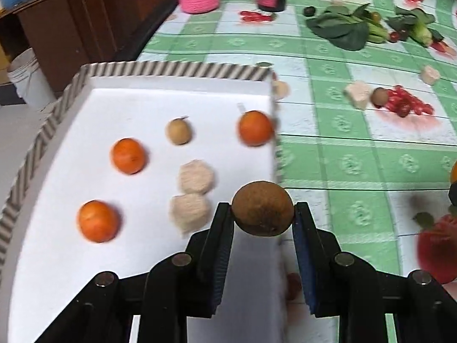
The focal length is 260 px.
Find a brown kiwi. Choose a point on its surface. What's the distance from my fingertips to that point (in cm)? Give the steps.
Where the fingertips would meet: pixel (261, 210), depth ≈ 13.1 cm
Brown kiwi: pixel (262, 208), depth ≈ 10.9 cm
Forward = object depth − fingertip depth = 10.9 − 13.1 = -2.2 cm
Right of the fingertips ≈ 0.0 cm
Down from the fingertips ≈ -0.7 cm
Straight-line distance = √(forward² + right² + down²) = √((-2.2)² + 0.0² + (-0.7)²) = 2.3 cm
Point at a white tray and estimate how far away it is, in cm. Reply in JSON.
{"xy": [63, 259], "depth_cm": 15.0}
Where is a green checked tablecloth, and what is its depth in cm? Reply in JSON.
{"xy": [359, 162], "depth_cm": 23.9}
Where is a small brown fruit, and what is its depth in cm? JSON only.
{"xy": [178, 131], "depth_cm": 22.3}
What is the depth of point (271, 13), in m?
0.444
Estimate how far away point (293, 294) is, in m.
0.162
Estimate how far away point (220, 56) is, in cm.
34.2
